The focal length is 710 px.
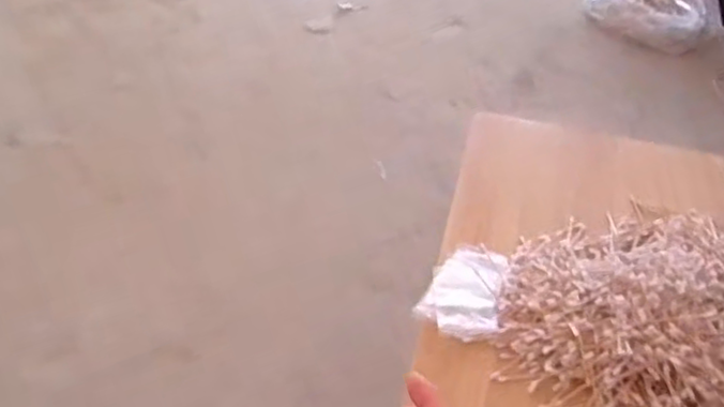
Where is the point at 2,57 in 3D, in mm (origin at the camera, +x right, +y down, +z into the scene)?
(-1115, -454, 2200)

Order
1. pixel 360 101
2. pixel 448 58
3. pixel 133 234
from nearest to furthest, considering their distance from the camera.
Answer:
pixel 133 234 → pixel 360 101 → pixel 448 58

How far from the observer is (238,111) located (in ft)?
6.620

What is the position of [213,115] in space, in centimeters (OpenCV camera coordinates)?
(-41.9, -24.9, 200.0)

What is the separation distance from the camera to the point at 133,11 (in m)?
2.441

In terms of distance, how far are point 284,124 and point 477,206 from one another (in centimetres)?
108.2

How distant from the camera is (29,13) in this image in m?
2.400

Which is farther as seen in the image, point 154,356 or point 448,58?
point 448,58

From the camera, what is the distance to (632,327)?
0.741 metres

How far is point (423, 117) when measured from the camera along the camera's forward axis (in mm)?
2043

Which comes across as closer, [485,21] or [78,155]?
[78,155]

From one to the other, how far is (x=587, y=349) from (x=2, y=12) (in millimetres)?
2344

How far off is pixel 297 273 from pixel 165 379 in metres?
0.385

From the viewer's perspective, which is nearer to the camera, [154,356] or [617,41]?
[154,356]

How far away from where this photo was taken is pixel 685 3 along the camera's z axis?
2.521 metres

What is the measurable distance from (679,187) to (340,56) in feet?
4.952

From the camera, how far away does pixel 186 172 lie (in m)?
1.742

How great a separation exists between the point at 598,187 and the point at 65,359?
38.79 inches

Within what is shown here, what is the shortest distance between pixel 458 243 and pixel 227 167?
100.2cm

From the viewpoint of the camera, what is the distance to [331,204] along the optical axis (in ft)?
5.798

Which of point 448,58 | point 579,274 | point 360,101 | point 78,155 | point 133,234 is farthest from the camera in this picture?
point 448,58

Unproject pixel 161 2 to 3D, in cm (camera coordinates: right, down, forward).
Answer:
(-70.7, -70.7, 249.6)

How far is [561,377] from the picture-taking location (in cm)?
72.9
